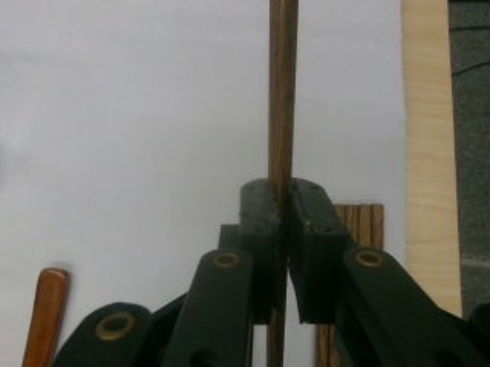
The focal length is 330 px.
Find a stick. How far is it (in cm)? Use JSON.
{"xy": [52, 289], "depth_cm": 17.8}
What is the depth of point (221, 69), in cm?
21.5
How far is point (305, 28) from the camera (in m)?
0.220
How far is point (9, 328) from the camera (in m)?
0.181
